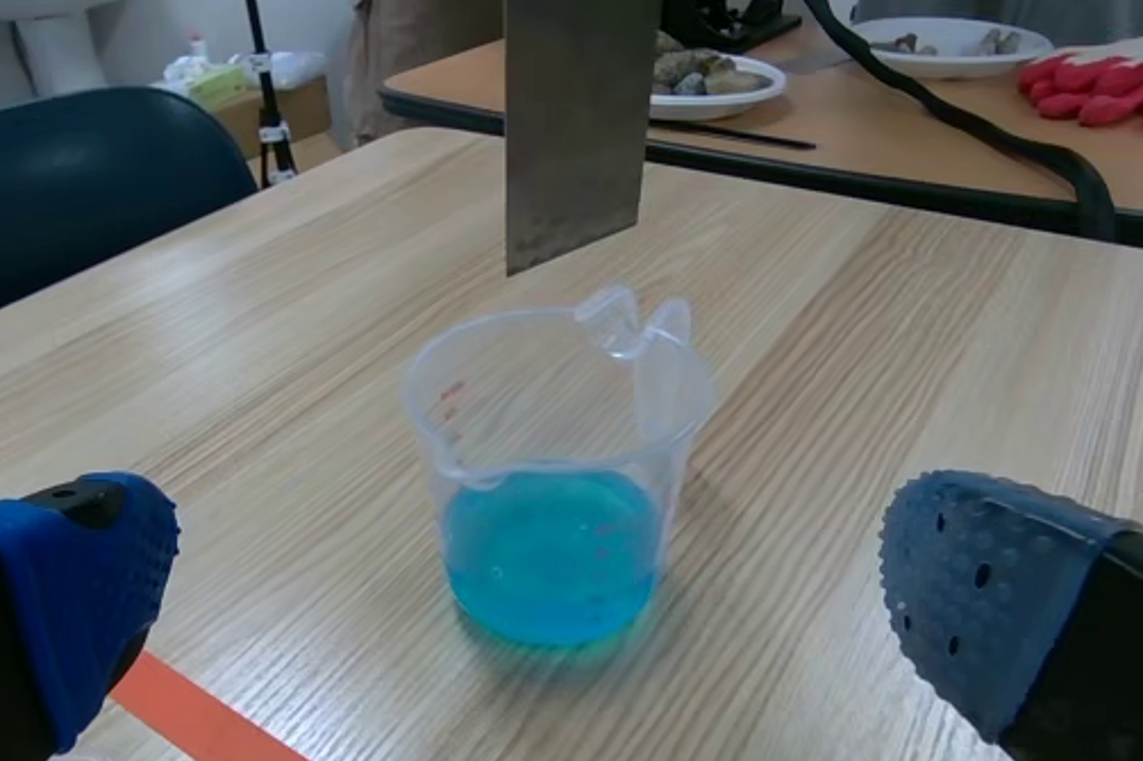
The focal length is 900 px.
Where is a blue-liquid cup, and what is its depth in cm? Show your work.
Pixel: (560, 416)
Edges: (539, 309), (618, 629)
Apparent size = √((618 - 539)² + (629 - 309)²) = 330 px
True size ≈ 11.1 cm
Depth = focal length × true size / apparent size = 900 × 11.1 / 330 = 30.3 cm
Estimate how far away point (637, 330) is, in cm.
30.7
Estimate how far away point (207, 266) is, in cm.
56.2
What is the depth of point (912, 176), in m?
0.603
